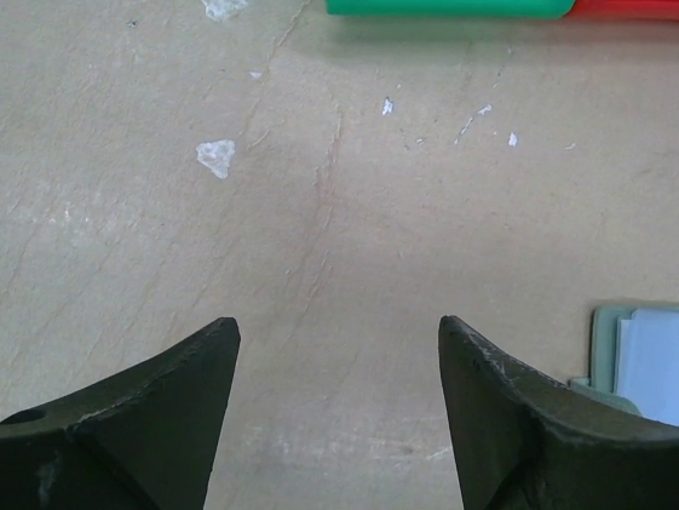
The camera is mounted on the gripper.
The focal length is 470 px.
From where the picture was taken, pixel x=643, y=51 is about 0.266m away.
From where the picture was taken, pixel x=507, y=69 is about 0.245m away.
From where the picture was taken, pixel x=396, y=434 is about 0.228m away.
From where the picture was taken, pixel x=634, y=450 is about 0.044m away.
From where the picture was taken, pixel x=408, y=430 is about 0.230m away.
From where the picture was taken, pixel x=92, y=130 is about 0.200m away.
